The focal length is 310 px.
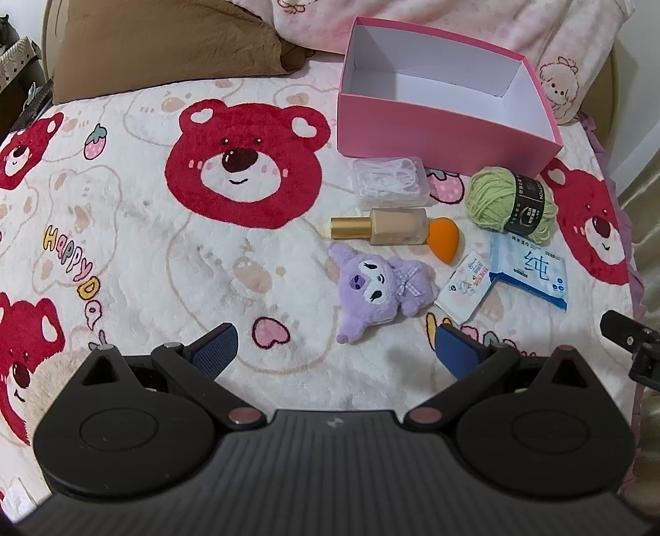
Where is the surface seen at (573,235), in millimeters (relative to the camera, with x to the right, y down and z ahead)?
(356, -26, 349)

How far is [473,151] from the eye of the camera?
332 millimetres

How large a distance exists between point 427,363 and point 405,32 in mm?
451

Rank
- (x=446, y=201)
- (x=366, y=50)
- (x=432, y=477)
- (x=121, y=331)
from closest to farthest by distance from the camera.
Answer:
(x=432, y=477)
(x=121, y=331)
(x=446, y=201)
(x=366, y=50)

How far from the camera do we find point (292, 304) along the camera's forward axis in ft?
1.023

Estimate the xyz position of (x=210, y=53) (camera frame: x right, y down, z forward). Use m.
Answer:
(-0.201, -0.332, 0.404)

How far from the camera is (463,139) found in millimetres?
319

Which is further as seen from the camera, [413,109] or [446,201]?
[446,201]

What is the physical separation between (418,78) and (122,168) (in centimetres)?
49.8

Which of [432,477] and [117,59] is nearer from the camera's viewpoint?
[432,477]

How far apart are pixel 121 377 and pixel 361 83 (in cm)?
49.7

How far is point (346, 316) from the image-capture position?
286 mm

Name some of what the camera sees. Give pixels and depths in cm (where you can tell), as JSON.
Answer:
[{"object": "green yarn ball", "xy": [509, 204], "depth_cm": 30.4}, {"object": "blue wipes pack", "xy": [531, 276], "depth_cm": 30.6}, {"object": "empty pink box", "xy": [433, 128], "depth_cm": 31.2}, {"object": "clear plastic case", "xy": [390, 181]}, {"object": "small white packet", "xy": [464, 290], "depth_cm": 30.5}, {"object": "gold-capped bottle", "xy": [383, 227], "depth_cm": 33.0}]

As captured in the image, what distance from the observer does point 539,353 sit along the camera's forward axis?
286mm

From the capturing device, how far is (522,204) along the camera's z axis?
0.985 feet

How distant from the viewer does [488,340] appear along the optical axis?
295mm

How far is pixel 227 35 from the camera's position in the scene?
38.7cm

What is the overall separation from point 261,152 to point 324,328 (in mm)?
243
